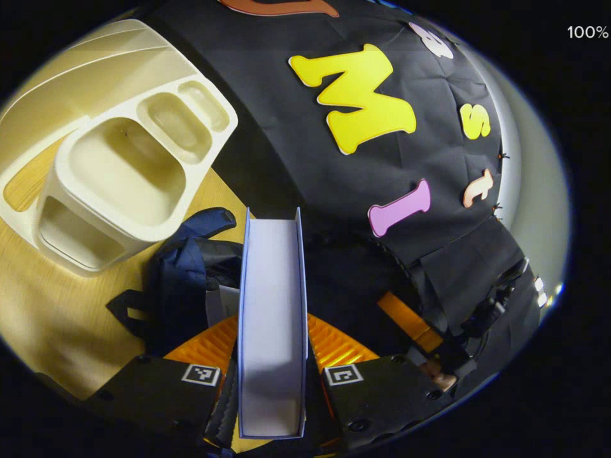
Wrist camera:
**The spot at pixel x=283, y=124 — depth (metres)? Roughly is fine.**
0.45m or so.

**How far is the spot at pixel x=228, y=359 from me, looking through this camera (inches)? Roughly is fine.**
Roughly 3in from the viewpoint.

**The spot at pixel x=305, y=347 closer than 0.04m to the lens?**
no

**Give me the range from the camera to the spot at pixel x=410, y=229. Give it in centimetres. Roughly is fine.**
I'd say 79cm.

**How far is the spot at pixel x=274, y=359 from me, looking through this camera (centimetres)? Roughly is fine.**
That's 9cm.

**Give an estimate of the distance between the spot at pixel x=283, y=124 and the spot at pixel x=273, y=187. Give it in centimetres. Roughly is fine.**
Somewhere around 21cm.

